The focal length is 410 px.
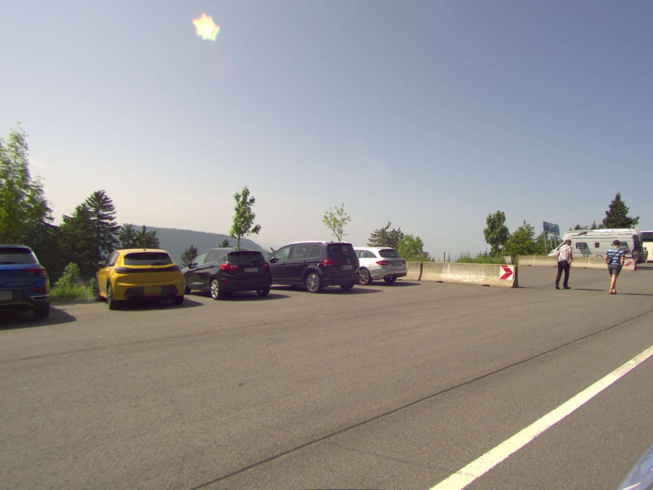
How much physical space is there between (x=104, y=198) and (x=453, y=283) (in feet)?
263

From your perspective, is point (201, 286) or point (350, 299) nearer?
point (350, 299)

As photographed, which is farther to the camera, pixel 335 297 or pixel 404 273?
pixel 404 273

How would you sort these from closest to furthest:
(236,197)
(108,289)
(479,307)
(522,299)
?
(479,307), (108,289), (522,299), (236,197)

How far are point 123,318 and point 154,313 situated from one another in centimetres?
72

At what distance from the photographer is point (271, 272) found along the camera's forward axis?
480 inches

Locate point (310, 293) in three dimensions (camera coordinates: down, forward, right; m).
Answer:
(1.47, 12.89, -0.48)

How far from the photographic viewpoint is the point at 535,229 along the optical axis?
154 ft

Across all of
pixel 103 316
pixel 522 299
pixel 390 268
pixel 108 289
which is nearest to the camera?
pixel 103 316

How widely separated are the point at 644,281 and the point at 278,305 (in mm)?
16527

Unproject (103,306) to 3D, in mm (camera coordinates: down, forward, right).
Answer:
(1512, 10601, -5683)

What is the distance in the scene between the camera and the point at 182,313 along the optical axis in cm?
912

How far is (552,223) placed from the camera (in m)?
46.6

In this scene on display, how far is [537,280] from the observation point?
56.5 feet

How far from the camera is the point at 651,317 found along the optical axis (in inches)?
326

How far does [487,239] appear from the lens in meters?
36.6

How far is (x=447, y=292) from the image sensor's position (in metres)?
12.8

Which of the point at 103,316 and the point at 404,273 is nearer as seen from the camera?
the point at 103,316

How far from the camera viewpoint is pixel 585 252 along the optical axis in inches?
1240

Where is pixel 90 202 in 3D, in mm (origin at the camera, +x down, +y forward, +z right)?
(-7813, 78465, -44498)

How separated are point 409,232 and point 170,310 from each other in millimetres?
30983

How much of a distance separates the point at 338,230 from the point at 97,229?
226ft

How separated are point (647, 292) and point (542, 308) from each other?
6.36 meters
